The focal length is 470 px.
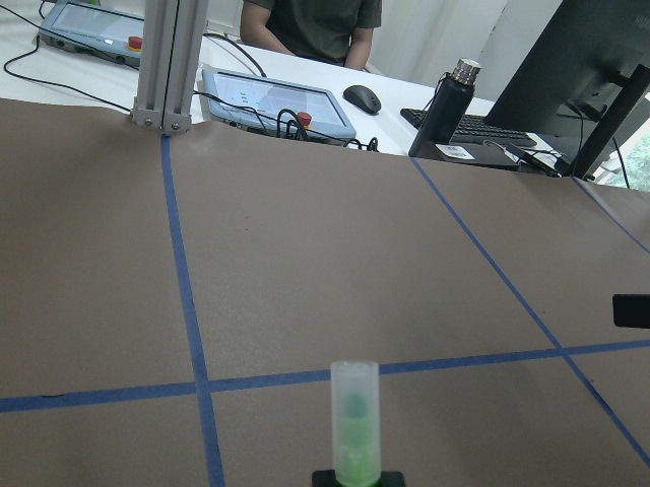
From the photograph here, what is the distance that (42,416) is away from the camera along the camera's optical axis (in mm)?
297

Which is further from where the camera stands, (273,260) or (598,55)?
(598,55)

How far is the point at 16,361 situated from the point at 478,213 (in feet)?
1.995

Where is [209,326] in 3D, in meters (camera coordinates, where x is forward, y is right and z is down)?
(0.393, -0.096, 0.067)

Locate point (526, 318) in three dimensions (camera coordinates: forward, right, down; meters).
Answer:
(0.551, 0.236, 0.085)

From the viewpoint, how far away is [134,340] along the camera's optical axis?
360 millimetres

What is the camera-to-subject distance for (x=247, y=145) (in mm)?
643

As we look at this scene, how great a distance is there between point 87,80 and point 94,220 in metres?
0.534

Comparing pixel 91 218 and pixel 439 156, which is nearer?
pixel 91 218

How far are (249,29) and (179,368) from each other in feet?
4.848

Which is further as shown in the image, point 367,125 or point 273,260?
point 367,125

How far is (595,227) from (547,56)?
328 mm

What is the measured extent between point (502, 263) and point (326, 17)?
51.54 inches

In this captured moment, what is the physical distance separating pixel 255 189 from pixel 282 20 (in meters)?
1.269

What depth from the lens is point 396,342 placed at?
451mm

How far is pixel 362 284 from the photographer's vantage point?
1.637ft

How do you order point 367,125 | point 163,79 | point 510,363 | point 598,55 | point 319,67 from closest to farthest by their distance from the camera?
point 510,363 < point 163,79 < point 598,55 < point 367,125 < point 319,67

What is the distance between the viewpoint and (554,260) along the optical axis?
26.81 inches

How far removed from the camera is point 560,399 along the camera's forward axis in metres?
0.466

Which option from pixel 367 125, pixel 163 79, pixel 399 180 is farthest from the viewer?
pixel 367 125

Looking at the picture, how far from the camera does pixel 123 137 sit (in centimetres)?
56.0

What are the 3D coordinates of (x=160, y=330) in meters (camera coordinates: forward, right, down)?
(0.375, -0.131, 0.067)

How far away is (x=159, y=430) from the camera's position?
0.315 m
